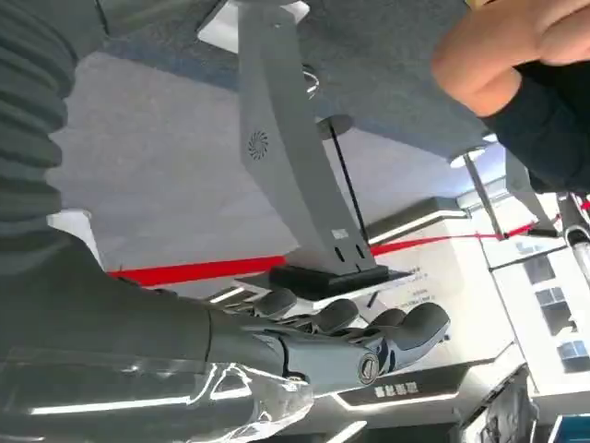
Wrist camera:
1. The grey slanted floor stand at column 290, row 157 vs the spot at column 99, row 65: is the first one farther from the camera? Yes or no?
No.
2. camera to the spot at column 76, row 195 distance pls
Estimated at 2.38 m.
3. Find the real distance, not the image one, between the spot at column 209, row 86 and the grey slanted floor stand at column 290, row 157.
About 0.78 m, straight-line.
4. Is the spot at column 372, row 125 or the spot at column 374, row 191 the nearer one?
The spot at column 372, row 125 sits closer.
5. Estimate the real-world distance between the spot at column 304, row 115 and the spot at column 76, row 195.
They're about 1.69 m apart.
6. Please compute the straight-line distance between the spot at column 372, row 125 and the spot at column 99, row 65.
Close to 1.60 m.
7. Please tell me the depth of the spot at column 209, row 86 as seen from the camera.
1.75 m.
